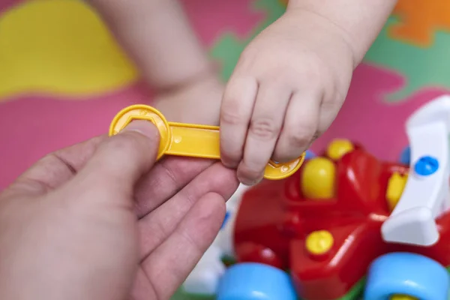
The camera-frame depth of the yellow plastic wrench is 17.6 inches.
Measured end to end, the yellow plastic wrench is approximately 3.9 inches.
